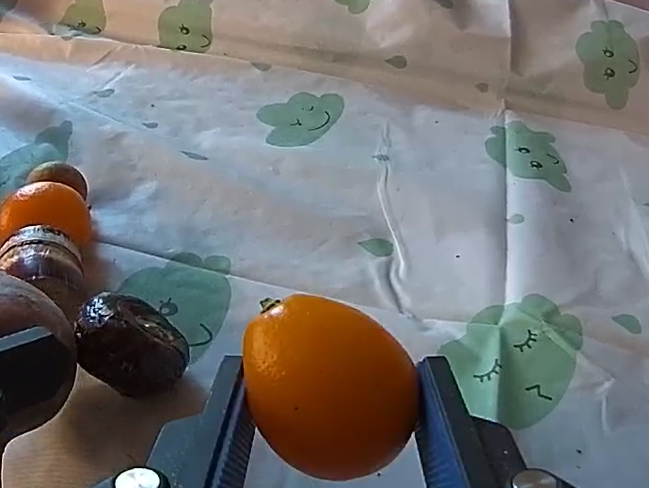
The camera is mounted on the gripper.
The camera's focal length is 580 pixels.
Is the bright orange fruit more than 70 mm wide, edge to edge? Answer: no
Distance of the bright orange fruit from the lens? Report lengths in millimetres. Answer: 101 mm
